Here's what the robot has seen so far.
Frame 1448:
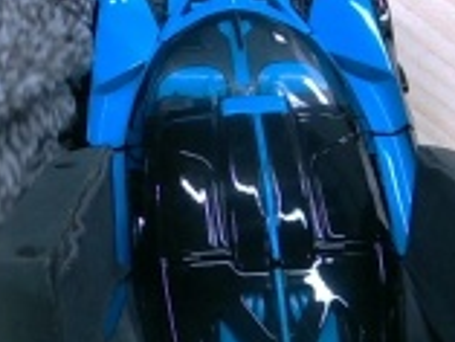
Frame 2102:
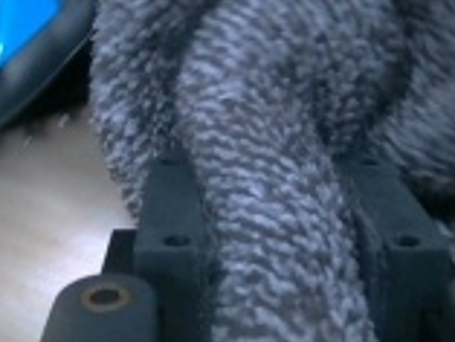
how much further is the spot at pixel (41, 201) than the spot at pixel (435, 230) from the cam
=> 53 millimeters
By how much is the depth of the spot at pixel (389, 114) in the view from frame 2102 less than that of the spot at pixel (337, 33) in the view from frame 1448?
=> 38 millimeters
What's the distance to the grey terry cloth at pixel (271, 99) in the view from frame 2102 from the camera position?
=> 84 millimeters
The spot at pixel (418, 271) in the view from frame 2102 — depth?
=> 73 millimeters
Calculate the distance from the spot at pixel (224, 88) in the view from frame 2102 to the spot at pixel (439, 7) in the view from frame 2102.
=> 31 millimeters
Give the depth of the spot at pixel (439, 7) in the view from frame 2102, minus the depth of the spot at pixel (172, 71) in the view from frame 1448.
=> -37 millimeters
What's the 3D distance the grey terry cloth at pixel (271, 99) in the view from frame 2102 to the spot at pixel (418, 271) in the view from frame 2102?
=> 29 millimeters
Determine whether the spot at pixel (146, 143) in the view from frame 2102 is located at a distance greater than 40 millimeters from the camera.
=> yes
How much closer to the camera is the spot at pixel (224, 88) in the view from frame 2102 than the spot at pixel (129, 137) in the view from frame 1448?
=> 26 millimeters
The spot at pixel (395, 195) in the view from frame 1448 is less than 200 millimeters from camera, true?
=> yes
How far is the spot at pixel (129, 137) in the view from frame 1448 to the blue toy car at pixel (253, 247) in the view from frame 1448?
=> 32 millimeters
